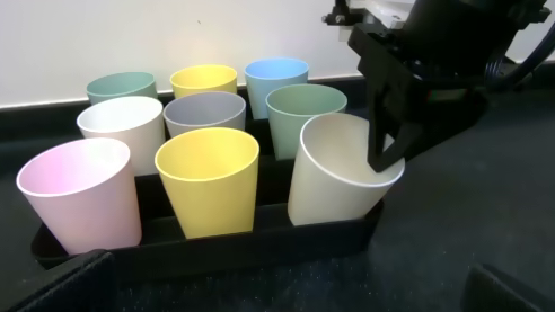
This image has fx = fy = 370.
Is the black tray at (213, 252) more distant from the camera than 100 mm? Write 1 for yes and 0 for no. 1
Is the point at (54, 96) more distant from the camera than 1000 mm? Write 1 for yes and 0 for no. 0
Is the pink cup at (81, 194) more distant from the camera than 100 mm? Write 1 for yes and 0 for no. 1
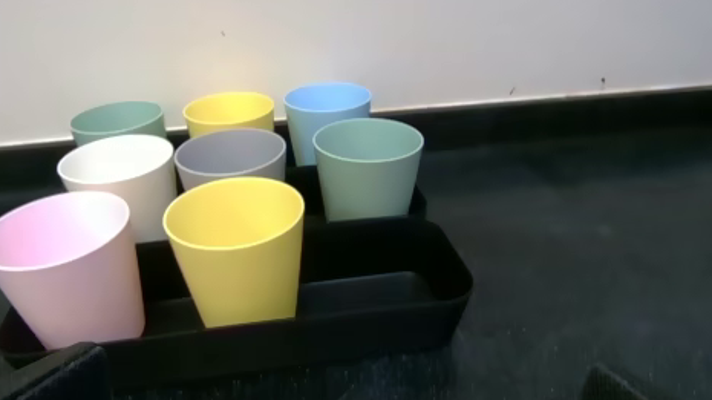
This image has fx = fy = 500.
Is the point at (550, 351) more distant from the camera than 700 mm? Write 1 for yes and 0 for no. 0
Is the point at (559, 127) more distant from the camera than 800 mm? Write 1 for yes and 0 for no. 0
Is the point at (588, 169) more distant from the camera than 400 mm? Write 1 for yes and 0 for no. 1
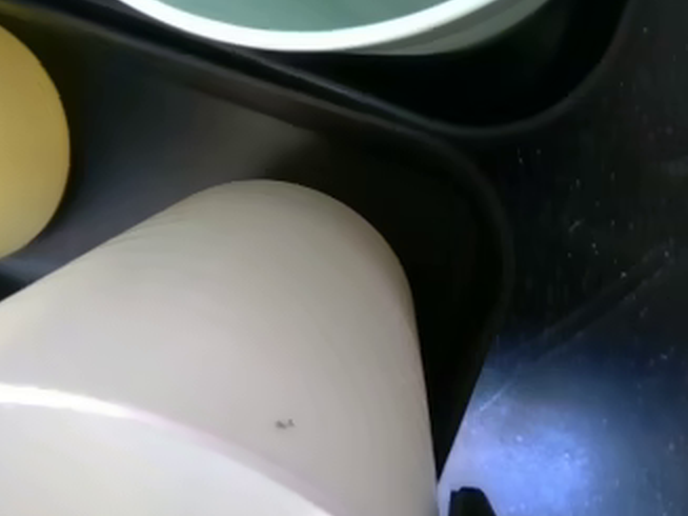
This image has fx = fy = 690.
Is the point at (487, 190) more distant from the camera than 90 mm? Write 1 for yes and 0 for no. 1
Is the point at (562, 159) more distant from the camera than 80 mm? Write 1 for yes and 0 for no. 1
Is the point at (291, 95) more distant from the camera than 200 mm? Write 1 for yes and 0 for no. 0
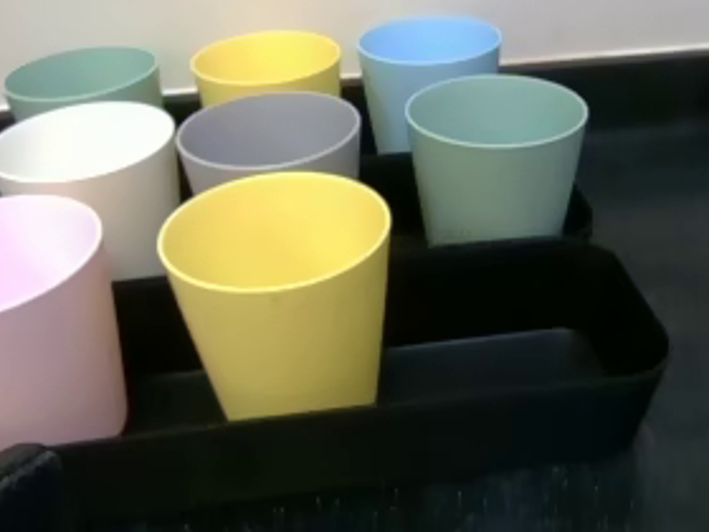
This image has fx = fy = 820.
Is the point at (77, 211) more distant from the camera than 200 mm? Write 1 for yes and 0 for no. 1
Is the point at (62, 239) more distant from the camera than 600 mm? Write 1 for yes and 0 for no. 0
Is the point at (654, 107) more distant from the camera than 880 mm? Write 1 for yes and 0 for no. 0
